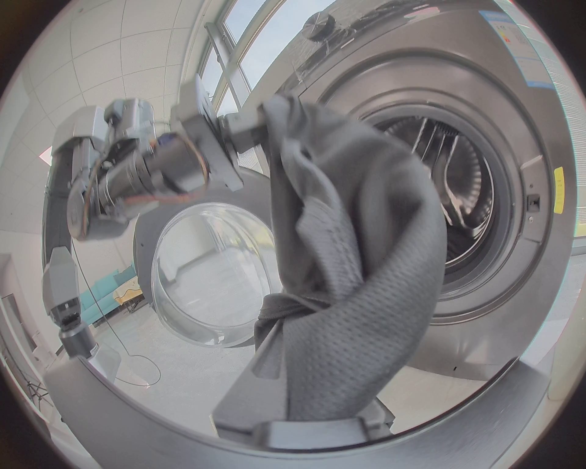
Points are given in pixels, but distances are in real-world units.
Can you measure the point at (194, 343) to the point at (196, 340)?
About 0.9 centimetres.

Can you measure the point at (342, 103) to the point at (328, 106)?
About 2.6 centimetres.

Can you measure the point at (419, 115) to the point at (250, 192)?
About 29.5 centimetres.

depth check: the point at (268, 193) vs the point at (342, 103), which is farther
The point at (268, 193), it's more distant.

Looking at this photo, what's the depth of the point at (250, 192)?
Close to 29.6 centimetres.

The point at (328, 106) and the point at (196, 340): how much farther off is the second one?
Estimated 4.2 centimetres.

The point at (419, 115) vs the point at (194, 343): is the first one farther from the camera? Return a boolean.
False

